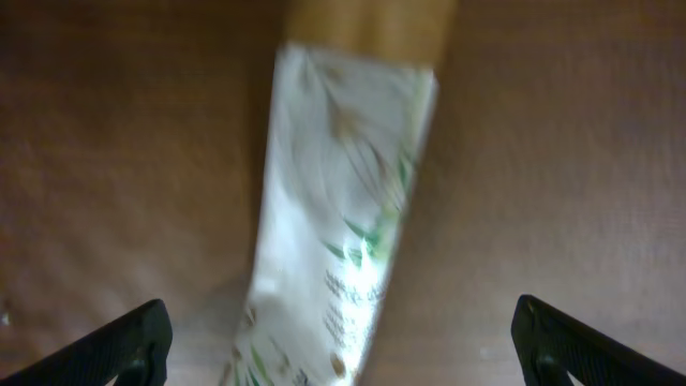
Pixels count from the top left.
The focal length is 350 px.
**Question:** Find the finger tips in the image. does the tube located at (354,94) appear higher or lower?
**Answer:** Higher.

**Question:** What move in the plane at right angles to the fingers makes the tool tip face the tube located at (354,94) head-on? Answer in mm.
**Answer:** Right by 4 mm, up by 56 mm.

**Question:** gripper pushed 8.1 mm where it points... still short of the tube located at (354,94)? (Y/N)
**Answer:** Y.

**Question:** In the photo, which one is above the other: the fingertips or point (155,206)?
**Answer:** Point (155,206).

